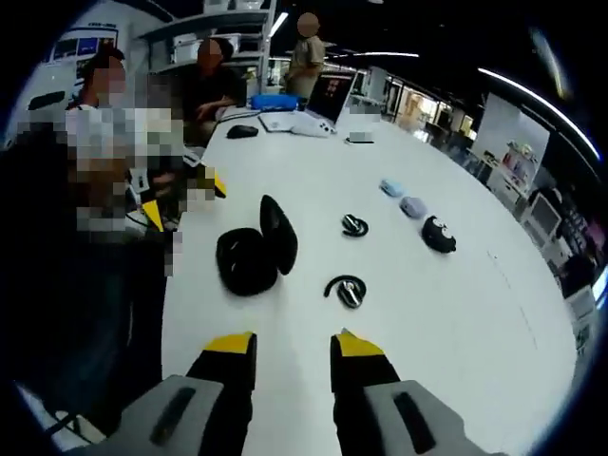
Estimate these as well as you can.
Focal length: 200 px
If I'm looking through this camera, how far away is the spot at pixel (424,343)?
~17 cm
What is the direct line distance between the spot at pixel (389,86) and the spot at pixel (200,123)?
~533 cm
Need the farther of the spot at pixel (399,257) and the spot at pixel (392,115) from the camera.
The spot at pixel (392,115)
Distance of the spot at pixel (200,123) from the lens?
~112 cm
what is distance of the spot at pixel (389,86) to the camera
~382 cm
Would the spot at pixel (313,394) be more than 9.7 cm from the camera in this shot? True or false?
True
